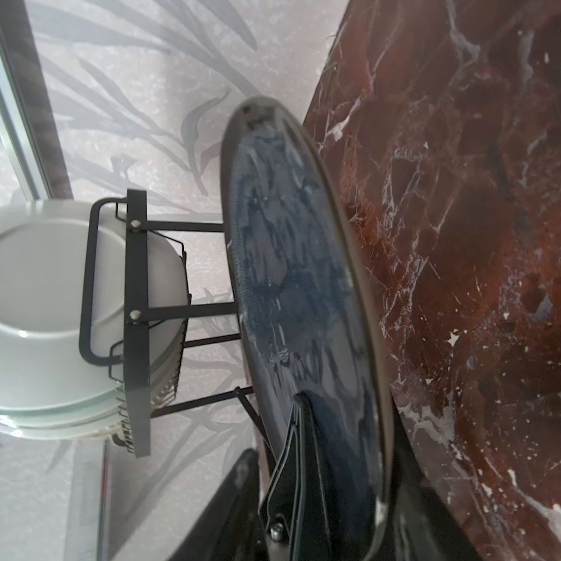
**Question:** Does hugging the left side of the frame give less or more clearance from the dish rack located at (137, 406) than hugging the right side?
A) less
B) more
**Answer:** A

**Question:** If the dish rack located at (137, 406) gets towed away from the middle of the image, which side goes last, right or left?
A) left
B) right
**Answer:** B

